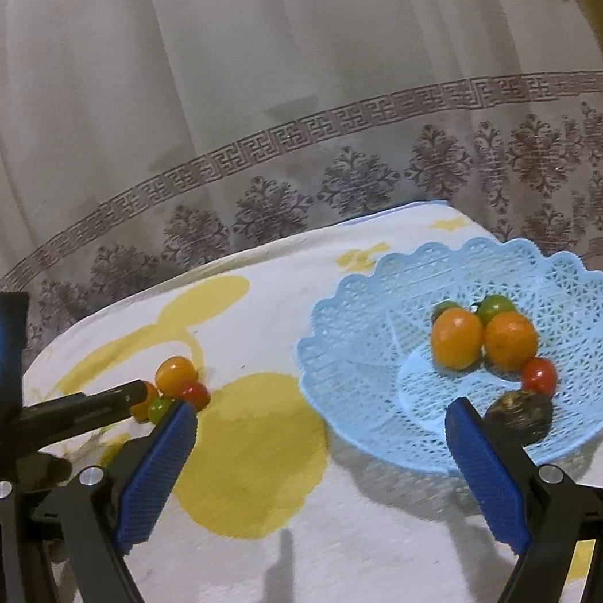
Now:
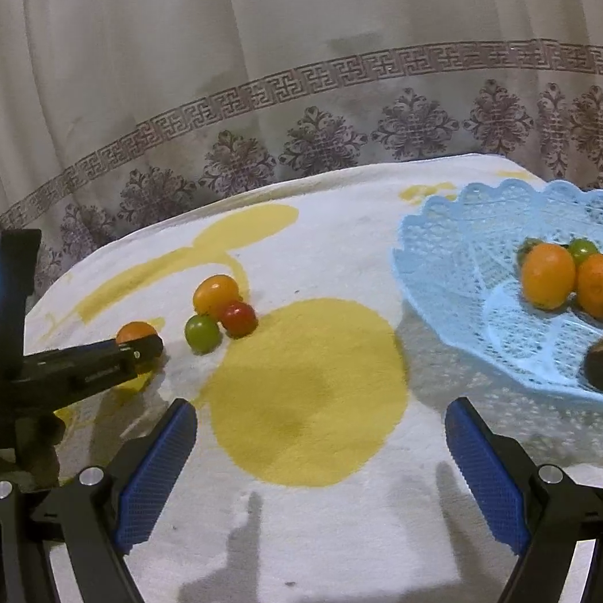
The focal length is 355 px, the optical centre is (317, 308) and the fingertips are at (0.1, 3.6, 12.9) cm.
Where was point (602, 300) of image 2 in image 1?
[507, 358]
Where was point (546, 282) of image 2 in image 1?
[453, 347]
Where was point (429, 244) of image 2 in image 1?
[345, 322]
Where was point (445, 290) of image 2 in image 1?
[359, 364]
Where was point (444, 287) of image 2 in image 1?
[358, 361]
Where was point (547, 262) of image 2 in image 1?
[454, 326]
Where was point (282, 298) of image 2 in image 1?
[231, 373]
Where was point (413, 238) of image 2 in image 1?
[326, 320]
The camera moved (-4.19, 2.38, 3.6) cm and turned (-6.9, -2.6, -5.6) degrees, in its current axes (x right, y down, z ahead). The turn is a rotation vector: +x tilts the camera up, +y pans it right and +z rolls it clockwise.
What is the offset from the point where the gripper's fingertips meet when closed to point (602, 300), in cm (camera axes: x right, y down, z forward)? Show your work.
Match in image 1: (507, 358)
Lens distortion: too large to triangulate
Depth by eye ≈ 15.9 cm
Right of the camera ≈ 16.9 cm
Down from the camera ≈ -0.5 cm
From the fingertips = (right, down, depth) - fingertips = (16.9, -0.5, 15.9) - (0.1, 3.6, 12.9) = (16.8, -4.1, 3.0) cm
Between the fingers? no
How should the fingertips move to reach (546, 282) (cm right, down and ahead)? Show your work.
Match in image 1: (453, 347)
Lens distortion: too large to triangulate
Depth by eye ≈ 18.1 cm
Right of the camera ≈ 13.8 cm
Down from the camera ≈ -1.5 cm
From the fingertips = (right, down, depth) - fingertips = (13.8, -1.5, 18.1) - (0.1, 3.6, 12.9) = (13.7, -5.1, 5.2) cm
Between the fingers? no
